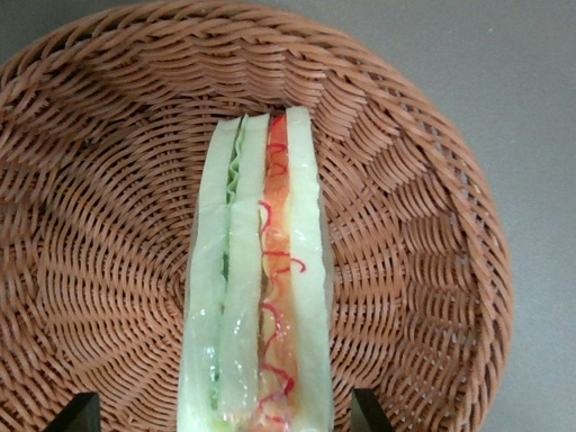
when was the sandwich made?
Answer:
Can't tell from a photo when it was made.
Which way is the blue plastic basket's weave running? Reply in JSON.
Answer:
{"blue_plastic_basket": null, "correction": "the basket is brown and looks like woven wicker, not blue plastic"}
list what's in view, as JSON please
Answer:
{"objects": ["sandwich", "round wicker basket", "grey surface", "dark gripper tips"]}
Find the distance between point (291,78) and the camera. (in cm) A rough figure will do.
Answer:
about 20 cm
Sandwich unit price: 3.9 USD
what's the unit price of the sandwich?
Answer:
3.9 USD
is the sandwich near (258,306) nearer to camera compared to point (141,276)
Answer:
yes
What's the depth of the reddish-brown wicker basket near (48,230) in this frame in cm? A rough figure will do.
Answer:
about 24 cm
